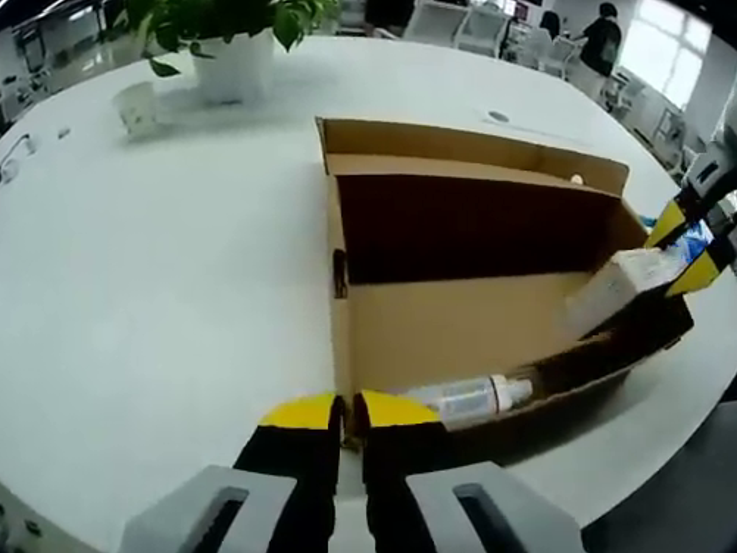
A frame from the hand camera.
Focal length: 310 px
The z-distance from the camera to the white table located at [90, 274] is 8.6 inches.
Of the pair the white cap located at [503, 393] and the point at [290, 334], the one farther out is the point at [290, 334].
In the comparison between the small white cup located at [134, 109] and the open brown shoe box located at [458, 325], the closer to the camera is the open brown shoe box.
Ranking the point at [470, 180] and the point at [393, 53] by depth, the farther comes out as the point at [393, 53].
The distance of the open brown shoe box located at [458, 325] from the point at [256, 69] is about 18.7 inches.
